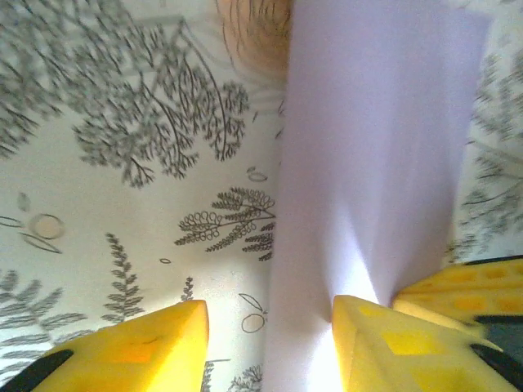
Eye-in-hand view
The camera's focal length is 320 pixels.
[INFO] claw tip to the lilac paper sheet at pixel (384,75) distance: 8.8 cm.
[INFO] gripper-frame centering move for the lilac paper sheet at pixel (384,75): Right 4.0 cm, up 6.2 cm.
